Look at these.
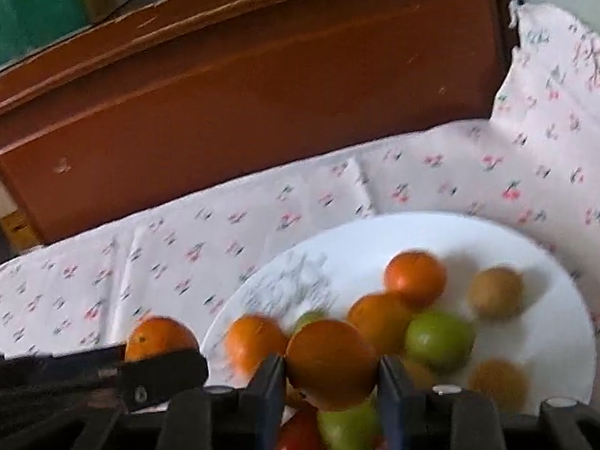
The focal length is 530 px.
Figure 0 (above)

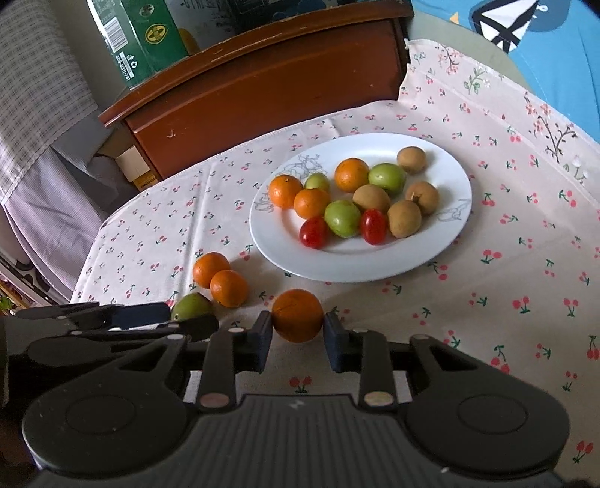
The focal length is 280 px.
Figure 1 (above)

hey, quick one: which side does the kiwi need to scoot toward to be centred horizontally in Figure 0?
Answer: left
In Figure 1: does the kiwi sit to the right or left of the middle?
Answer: right
